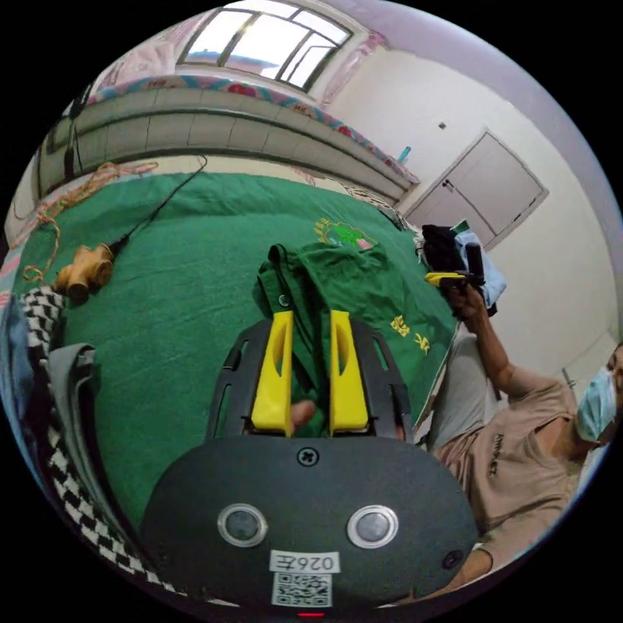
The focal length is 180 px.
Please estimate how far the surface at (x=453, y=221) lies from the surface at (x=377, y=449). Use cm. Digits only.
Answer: 289.6
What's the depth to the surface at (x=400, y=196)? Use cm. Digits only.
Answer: 216.3
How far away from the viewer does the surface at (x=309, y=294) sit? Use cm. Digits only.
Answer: 26.9
